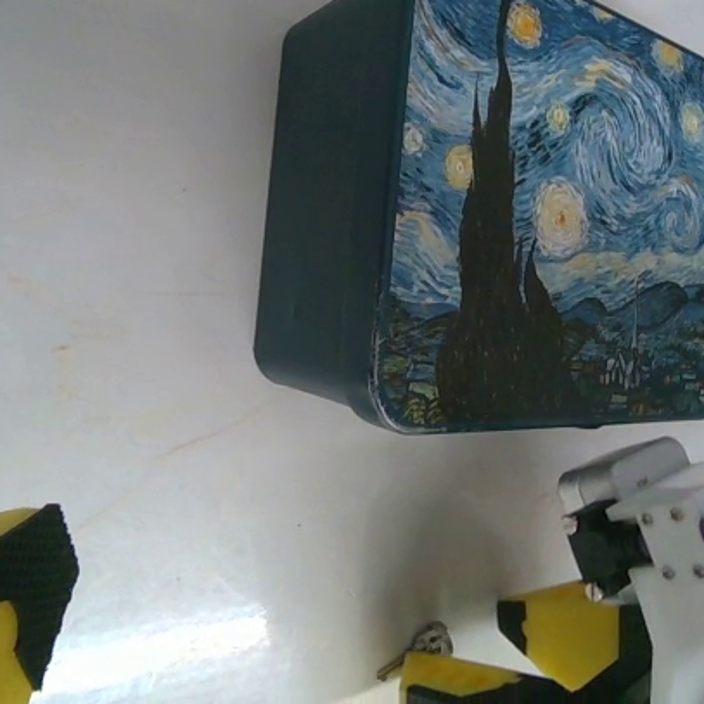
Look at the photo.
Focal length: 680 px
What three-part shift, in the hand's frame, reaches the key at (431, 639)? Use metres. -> 0.013 m to the right, 0.169 m down and 0.112 m forward.
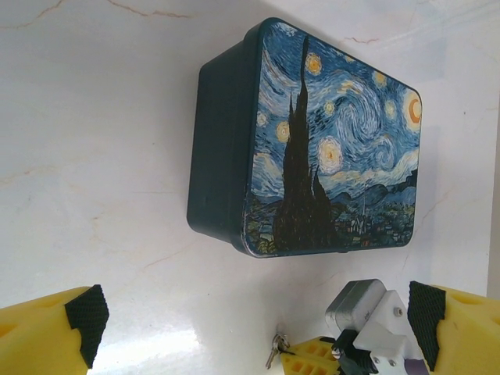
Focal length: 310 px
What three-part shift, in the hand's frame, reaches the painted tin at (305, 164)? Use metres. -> 0.029 m to the right, 0.007 m up and 0.097 m forward.
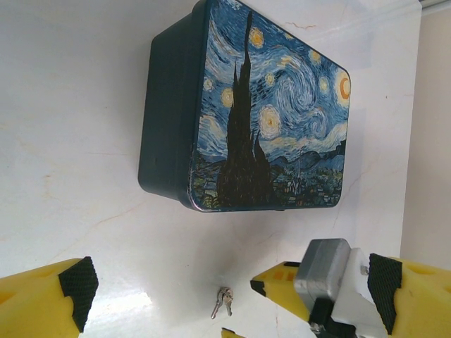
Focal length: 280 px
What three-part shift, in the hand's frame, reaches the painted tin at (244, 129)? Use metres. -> 0.010 m to the right, 0.018 m up and 0.100 m forward.
